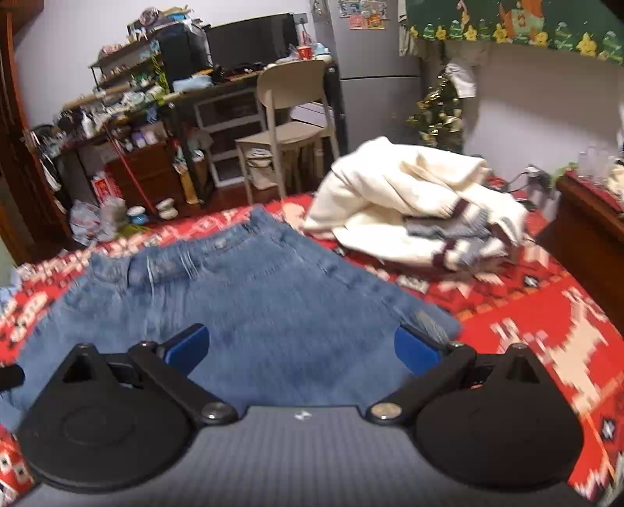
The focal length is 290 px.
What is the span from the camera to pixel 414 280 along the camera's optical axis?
0.872 ft

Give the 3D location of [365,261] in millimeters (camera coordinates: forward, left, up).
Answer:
(305, -69, -7)

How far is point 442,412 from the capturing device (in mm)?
50

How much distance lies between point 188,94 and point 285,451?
1.737 m

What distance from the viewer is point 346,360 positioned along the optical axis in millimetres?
186

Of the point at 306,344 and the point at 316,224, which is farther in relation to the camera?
the point at 316,224

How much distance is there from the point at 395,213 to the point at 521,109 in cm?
109.8

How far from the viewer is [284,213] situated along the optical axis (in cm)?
42.5

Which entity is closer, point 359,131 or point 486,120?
point 486,120

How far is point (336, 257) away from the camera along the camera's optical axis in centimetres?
29.4

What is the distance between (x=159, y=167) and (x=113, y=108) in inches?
22.84

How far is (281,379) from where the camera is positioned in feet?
0.615

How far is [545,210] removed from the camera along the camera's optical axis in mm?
834

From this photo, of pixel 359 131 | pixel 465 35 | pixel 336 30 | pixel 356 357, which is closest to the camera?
pixel 356 357

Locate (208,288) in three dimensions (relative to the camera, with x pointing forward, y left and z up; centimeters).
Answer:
(29.0, 9.6, -3.4)

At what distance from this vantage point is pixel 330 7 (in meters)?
1.124

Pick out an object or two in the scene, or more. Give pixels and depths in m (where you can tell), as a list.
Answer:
- small decorated tree (439, 113): 1.251 m
- beige chair (289, 117)
